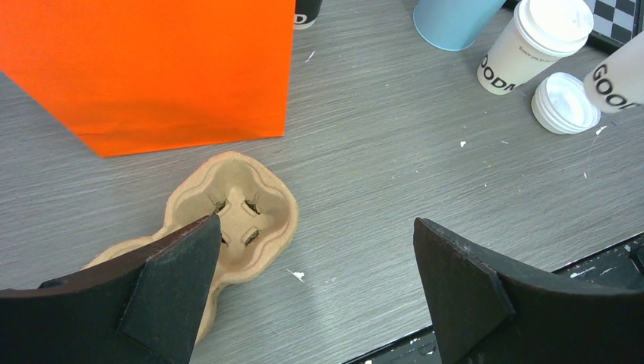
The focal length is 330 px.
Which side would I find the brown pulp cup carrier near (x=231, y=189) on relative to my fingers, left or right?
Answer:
The brown pulp cup carrier near (x=231, y=189)? left.
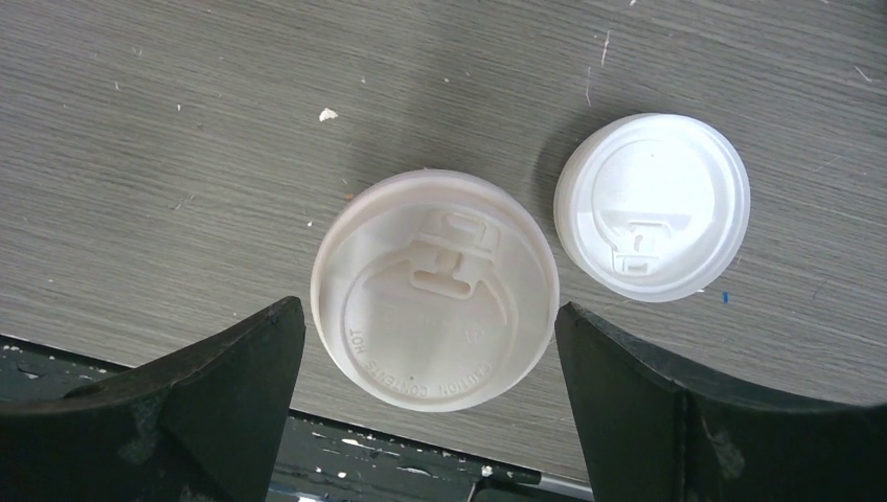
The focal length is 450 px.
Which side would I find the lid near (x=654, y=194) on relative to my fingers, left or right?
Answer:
The lid near (x=654, y=194)? right.
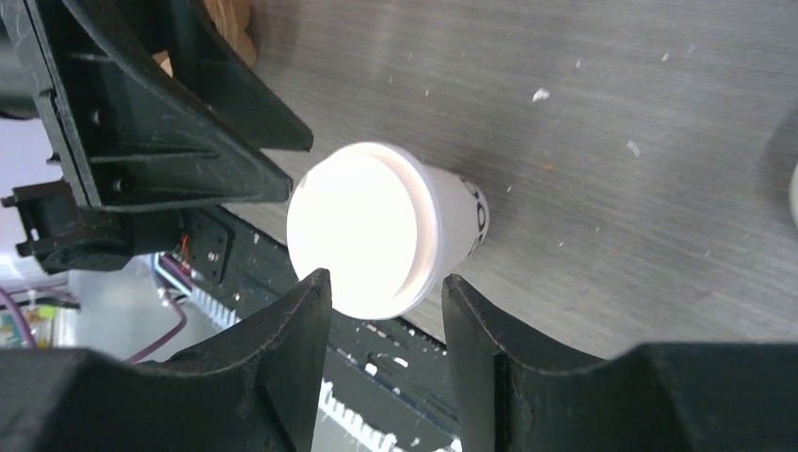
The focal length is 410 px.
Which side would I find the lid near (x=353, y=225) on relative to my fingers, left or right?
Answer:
The lid near (x=353, y=225)? left.
